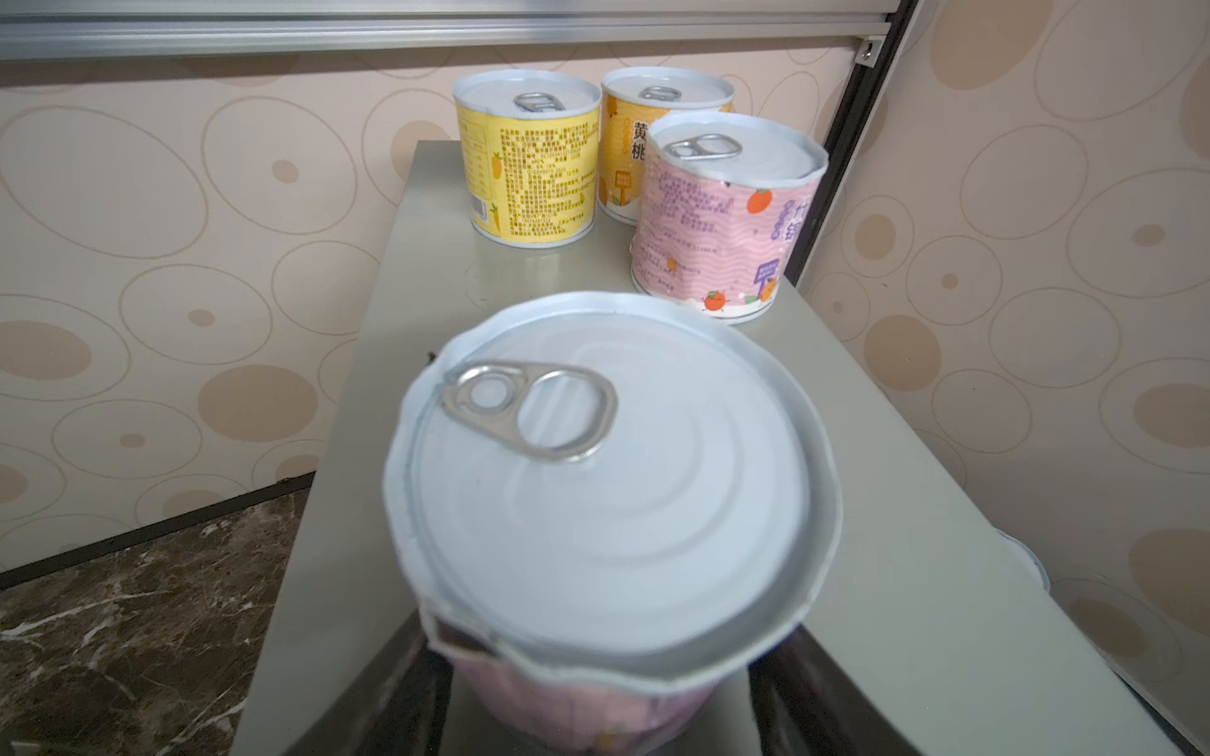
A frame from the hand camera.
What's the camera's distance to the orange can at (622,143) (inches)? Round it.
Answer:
9
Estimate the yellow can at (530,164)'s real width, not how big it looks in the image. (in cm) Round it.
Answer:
7
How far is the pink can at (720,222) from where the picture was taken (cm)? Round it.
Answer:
17
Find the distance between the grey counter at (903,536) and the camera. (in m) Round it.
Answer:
0.13
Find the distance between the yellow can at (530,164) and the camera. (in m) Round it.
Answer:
0.21
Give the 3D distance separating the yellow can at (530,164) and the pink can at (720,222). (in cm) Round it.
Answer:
10
